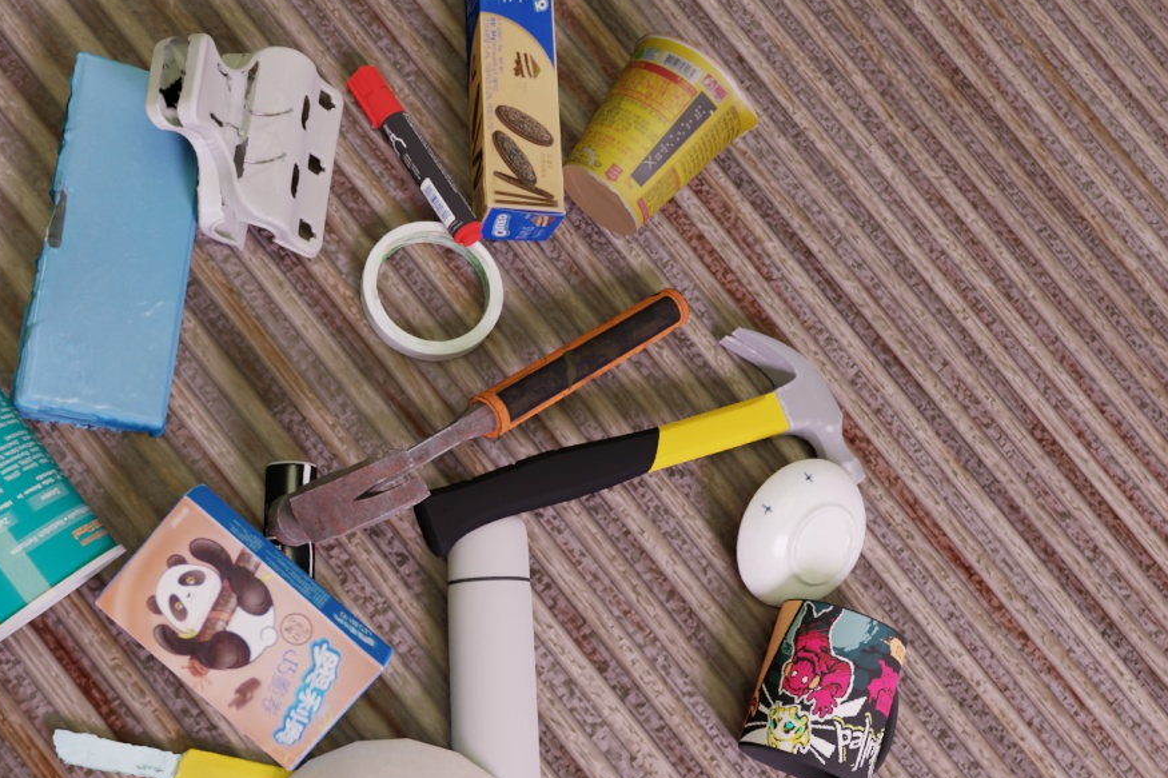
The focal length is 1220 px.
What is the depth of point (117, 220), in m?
0.738
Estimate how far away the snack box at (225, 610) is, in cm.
70.8
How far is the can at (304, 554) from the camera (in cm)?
74.7
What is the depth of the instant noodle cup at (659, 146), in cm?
84.8
